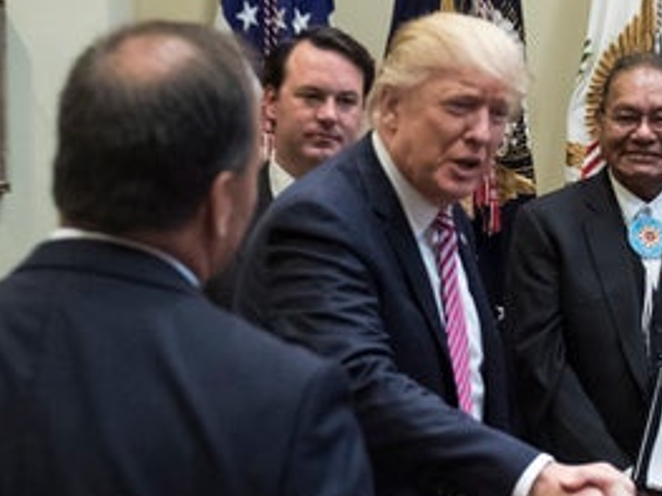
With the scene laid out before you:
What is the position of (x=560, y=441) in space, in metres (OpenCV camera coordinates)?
(0.53, 0.45, 3.64)

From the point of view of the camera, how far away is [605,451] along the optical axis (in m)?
3.58

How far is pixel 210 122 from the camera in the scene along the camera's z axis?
151 centimetres

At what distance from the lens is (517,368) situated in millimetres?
3787

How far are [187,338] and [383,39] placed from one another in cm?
356

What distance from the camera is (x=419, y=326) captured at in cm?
270

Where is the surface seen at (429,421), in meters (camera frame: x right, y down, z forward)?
(0.16, 0.28, 2.55)

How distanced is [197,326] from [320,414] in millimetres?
139

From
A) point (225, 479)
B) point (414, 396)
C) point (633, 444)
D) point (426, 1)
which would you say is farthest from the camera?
point (426, 1)

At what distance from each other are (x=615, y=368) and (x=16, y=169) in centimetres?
164

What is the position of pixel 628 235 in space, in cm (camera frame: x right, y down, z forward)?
(71, -3, 378)

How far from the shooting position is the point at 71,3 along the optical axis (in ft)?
13.9

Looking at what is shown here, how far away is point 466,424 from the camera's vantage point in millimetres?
2569

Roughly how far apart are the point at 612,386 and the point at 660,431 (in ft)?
1.34

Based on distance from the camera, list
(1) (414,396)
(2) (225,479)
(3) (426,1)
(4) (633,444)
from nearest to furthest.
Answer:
1. (2) (225,479)
2. (1) (414,396)
3. (4) (633,444)
4. (3) (426,1)

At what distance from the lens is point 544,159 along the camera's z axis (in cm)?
499

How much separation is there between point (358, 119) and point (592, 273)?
66cm

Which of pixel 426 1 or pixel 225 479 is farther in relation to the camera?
pixel 426 1

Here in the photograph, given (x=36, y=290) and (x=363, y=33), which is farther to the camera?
(x=363, y=33)

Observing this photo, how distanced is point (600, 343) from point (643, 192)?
15.7 inches

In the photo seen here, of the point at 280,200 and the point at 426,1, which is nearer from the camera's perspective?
the point at 280,200

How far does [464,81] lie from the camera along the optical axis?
2.70 m

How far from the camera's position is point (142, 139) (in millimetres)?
1497
